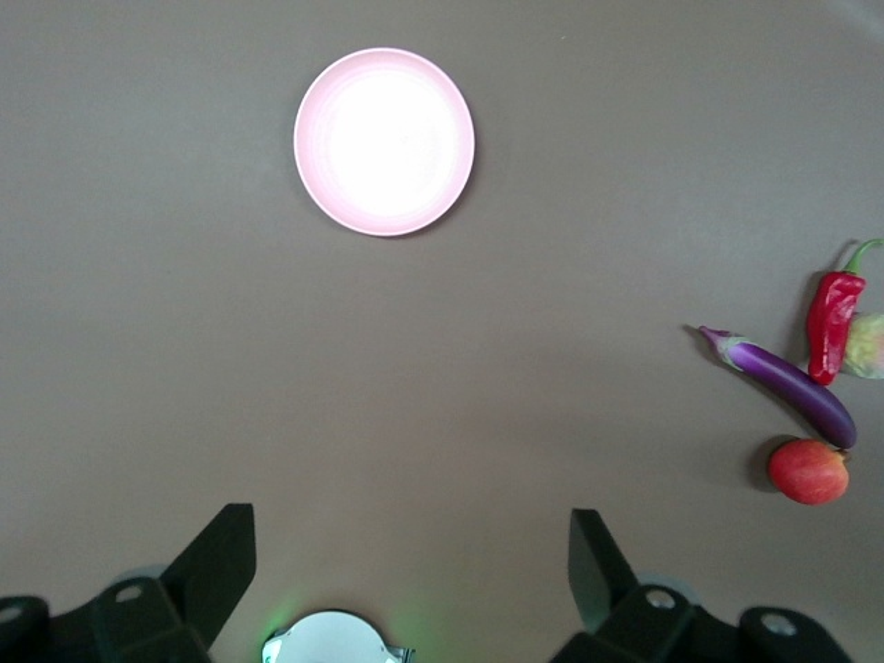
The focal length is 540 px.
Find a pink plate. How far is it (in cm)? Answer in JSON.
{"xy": [384, 141], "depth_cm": 60.1}
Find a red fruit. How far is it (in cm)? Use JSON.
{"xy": [805, 468], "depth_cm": 63.1}
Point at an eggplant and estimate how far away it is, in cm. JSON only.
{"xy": [771, 372], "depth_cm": 61.4}
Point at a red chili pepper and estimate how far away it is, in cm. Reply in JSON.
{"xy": [839, 290], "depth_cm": 61.4}
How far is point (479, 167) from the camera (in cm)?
61.5
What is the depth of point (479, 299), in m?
0.642
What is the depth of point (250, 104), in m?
0.601
